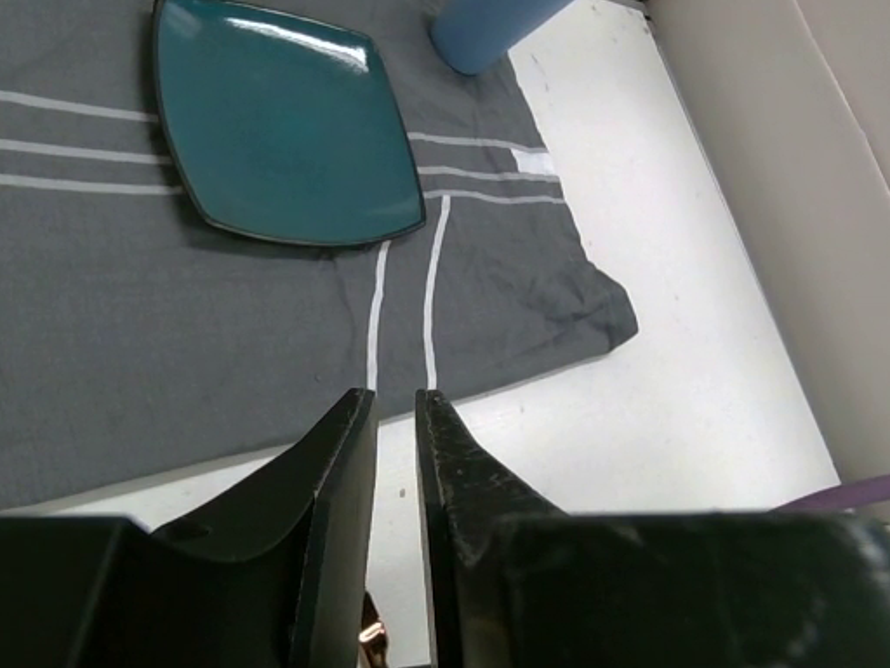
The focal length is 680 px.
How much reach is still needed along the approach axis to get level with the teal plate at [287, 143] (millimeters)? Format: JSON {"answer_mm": 297}
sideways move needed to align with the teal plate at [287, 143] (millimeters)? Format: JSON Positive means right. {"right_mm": -80}
